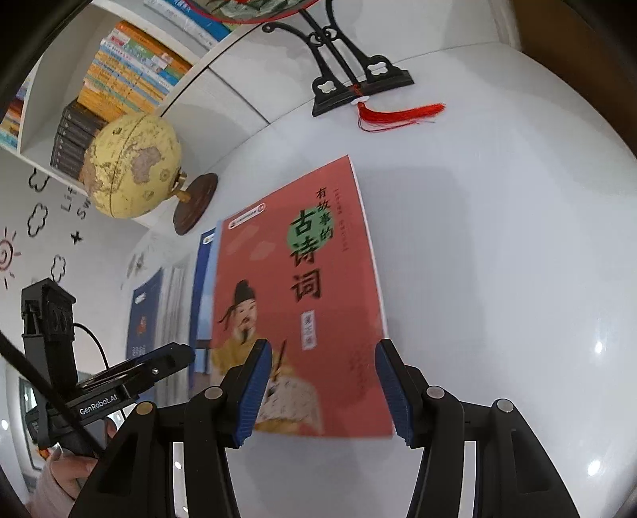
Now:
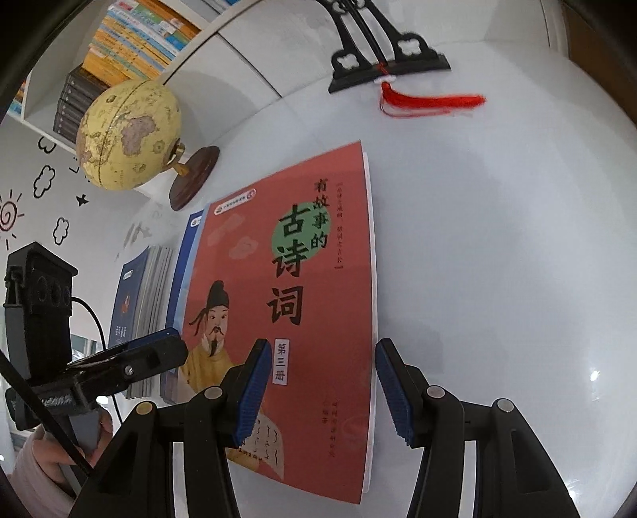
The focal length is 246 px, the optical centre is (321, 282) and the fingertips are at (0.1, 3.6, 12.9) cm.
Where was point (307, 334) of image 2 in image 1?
[328, 304]
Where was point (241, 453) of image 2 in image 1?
[281, 421]
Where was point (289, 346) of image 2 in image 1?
[314, 315]
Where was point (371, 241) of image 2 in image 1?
[367, 229]
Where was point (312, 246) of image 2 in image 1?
[321, 238]
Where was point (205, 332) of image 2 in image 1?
[235, 325]
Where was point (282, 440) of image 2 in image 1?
[318, 397]
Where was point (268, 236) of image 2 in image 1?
[283, 237]
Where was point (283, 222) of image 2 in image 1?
[294, 225]
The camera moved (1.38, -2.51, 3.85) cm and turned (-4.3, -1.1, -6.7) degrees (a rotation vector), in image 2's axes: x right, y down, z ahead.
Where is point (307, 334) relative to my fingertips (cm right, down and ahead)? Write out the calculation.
In image 1: (328, 304)
Lens distortion: small
With the camera's turn undone = (328, 304) rotated by (4.3, 1.1, 6.7) degrees = (331, 286)
Disparity in y = 286 - 334 = -48 px
Pixels from centre = 286 - 282 = 4 px
Depth = (focal length * move down - pixels from centre * move ahead) / disparity = (246 * (-2.51) - 4 * 3.85) / (-48) = (-617.46 - 15.4) / (-48) = -632.86 / (-48) = 13.2 cm
Right of the camera = (x - centre x) * depth / focal length = (307 - 321) * 13.2 / 246 = -0.8 cm
Down from the camera = (y - centre y) * depth / focal length = (334 - 282) * 13.2 / 246 = 2.8 cm
From the fingertips = (right, down, depth) - fingertips = (-0.8, 2.8, 13.2) - (0.1, 3.6, 12.9) = (-0.9, -0.8, 0.3) cm
Between the fingers? yes
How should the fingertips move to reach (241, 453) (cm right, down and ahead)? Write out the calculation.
In image 1: (281, 421)
Lens distortion: too large to triangulate
Depth by eye ~ 12.5 cm
Right of the camera ~ -5.2 cm
Down from the camera ~ 11.1 cm
From the fingertips = (right, down, depth) - fingertips = (-5.2, 11.1, 12.5) - (0.1, 3.6, 12.9) = (-5.3, 7.5, -0.4) cm
Between the fingers? no
